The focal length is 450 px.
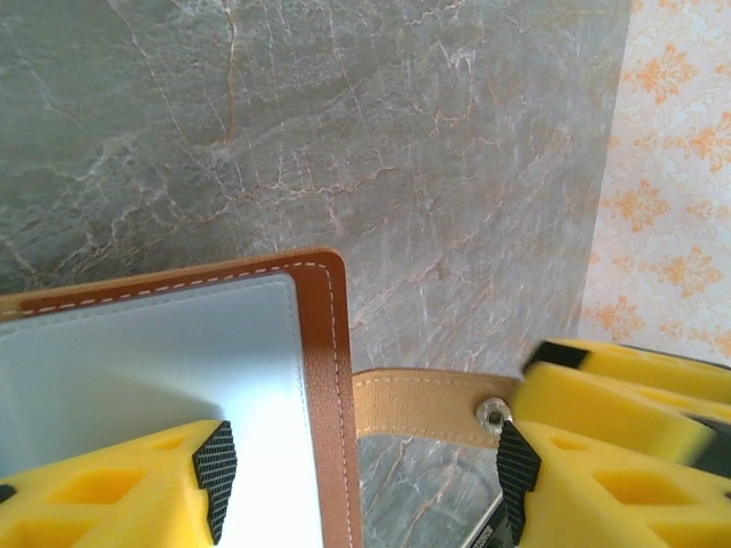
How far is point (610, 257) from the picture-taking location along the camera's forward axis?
1.776 ft

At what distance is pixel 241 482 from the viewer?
0.099 meters

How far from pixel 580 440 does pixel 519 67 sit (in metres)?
0.238

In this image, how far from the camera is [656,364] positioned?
0.137m

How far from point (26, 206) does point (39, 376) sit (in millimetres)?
35

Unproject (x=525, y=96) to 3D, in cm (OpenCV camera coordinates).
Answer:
(10.2, -10.9, 27.3)

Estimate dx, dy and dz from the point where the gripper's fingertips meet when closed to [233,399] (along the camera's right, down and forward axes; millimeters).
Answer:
(-28, -9, 1)

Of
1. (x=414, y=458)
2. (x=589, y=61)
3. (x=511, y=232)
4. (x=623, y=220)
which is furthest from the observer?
(x=623, y=220)

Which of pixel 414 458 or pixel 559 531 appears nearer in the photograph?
pixel 559 531

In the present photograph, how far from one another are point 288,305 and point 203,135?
0.052m

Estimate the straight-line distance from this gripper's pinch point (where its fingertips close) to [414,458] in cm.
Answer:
16.9

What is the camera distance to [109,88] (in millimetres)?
95

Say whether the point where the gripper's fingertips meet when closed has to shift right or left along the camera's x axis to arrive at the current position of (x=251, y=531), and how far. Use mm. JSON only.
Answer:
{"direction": "left", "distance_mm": 26}

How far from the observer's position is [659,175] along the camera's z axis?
0.499 m

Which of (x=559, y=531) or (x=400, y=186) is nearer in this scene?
(x=559, y=531)

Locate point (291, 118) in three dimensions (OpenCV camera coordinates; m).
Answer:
(-0.021, -0.047, 0.135)

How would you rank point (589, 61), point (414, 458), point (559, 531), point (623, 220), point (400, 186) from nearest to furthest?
point (559, 531)
point (400, 186)
point (414, 458)
point (589, 61)
point (623, 220)

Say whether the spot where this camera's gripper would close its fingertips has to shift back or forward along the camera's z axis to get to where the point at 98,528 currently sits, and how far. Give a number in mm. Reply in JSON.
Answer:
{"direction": "back", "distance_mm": 39}

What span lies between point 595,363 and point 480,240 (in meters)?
0.129

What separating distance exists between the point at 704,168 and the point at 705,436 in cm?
51.8

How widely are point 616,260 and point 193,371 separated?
1.858ft

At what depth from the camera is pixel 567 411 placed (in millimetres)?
104

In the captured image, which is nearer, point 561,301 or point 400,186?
point 400,186

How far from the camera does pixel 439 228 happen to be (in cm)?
22.0

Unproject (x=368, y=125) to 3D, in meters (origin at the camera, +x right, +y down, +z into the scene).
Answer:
(0.003, -0.055, 0.163)

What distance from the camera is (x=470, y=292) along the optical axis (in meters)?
0.264

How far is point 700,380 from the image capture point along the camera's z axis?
0.438 ft
